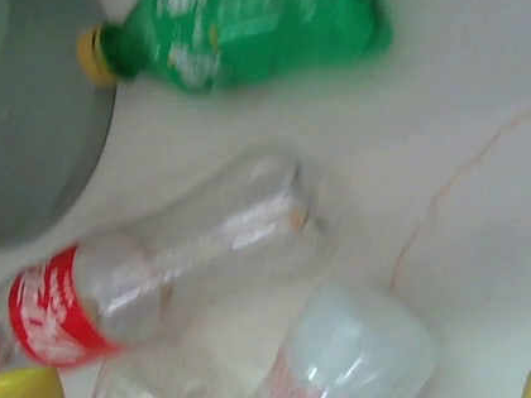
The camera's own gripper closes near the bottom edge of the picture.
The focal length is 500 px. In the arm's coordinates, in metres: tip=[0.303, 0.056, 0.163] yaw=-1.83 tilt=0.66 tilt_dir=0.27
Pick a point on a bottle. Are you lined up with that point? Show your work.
Bottle: at (239, 19)
Spot straight below the gripper: (387, 328)
Error right in the picture ≈ -0.061 m
Error up in the picture ≈ 0.128 m
Picture right, in the arm's axes = (cos(yaw), sin(yaw)) = (cos(-1.83), sin(-1.83)) = (-0.256, -0.967)
Picture up, in the arm's axes = (-sin(yaw), cos(yaw)) = (0.967, -0.256)
Move = error right × picture right + error up × picture up = -0.061 × (-0.256, -0.967) + 0.128 × (0.967, -0.256) = (0.139, 0.026) m
New position = tip + move = (0.303, 0.056) + (0.139, 0.026) = (0.442, 0.082) m
Length of the move = √(0.139² + 0.026²) = 0.141 m
Lined up (within 0.02 m)? 0.141 ≥ 0.02, so no
